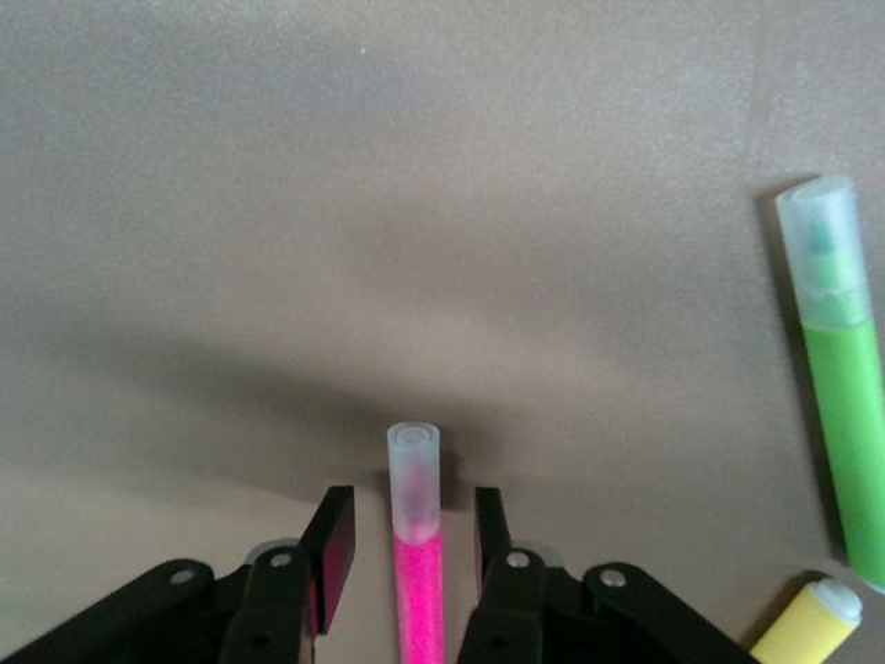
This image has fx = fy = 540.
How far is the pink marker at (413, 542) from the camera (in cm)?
16.5
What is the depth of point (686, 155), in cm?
12.8
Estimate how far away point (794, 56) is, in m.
0.118
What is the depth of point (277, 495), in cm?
17.6
